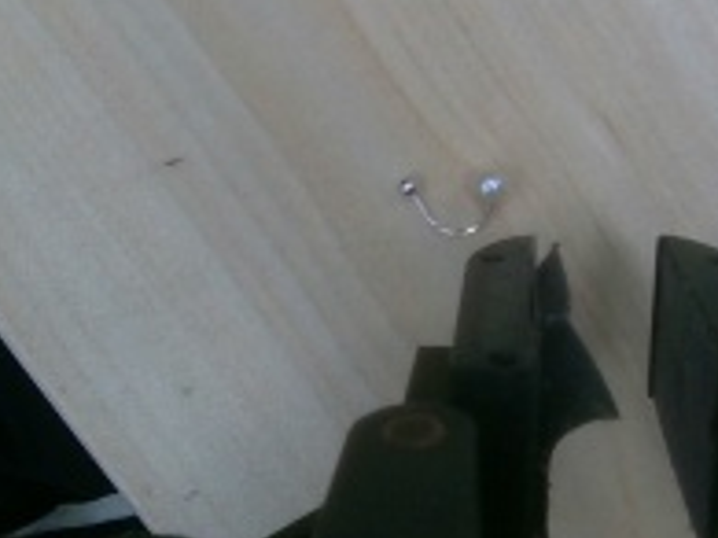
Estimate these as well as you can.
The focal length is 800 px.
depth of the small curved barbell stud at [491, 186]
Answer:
Approximately 122 millimetres.
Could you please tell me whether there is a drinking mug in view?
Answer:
No, there is no drinking mug in view.
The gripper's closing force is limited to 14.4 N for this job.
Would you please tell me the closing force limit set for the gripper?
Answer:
14.4 N
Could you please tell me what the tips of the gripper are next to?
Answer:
A small curved barbell stud
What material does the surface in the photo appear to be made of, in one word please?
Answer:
Wood
